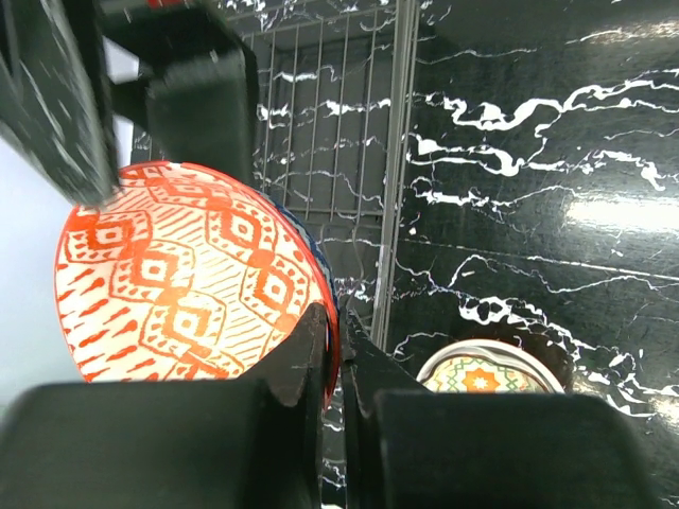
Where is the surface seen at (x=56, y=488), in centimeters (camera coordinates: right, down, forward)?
(-2.0, 1.6, 2.9)

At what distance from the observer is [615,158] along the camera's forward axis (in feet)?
1.035

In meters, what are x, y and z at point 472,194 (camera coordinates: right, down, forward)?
(0.117, -0.057, 0.368)

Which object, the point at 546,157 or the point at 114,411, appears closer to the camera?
the point at 114,411

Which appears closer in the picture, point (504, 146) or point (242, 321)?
point (242, 321)

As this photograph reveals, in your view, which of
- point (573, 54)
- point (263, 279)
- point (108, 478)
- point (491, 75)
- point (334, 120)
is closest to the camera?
point (108, 478)

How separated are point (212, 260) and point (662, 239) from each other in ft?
1.044

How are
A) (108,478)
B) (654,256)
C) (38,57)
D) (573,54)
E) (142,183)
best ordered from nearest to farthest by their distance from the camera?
1. (108,478)
2. (38,57)
3. (142,183)
4. (654,256)
5. (573,54)

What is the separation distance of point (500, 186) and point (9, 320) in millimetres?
576

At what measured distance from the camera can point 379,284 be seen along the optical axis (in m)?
0.413

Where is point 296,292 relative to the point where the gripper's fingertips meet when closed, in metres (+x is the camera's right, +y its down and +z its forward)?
(-0.017, -0.005, 0.027)

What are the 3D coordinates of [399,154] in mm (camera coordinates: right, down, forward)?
(56, -101, 400)

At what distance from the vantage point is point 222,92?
192 millimetres

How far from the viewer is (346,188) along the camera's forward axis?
0.429m

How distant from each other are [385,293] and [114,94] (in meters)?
0.283

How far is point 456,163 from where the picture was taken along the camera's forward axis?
374mm

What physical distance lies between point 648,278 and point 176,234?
32.9 centimetres

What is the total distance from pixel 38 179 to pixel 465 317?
0.525 m

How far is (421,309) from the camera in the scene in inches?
15.42

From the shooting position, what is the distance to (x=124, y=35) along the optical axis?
173mm

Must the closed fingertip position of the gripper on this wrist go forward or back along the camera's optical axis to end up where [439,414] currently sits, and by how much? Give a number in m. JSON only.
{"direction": "back", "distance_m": 0.108}

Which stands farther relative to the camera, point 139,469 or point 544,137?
point 544,137

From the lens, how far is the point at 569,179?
331 millimetres

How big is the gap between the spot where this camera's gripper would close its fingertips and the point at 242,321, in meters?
0.056

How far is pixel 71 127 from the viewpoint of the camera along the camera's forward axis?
0.103m

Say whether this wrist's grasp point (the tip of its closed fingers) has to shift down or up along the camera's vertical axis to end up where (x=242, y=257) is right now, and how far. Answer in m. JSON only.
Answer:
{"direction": "up", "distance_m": 0.020}

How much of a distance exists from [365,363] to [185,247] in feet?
0.379
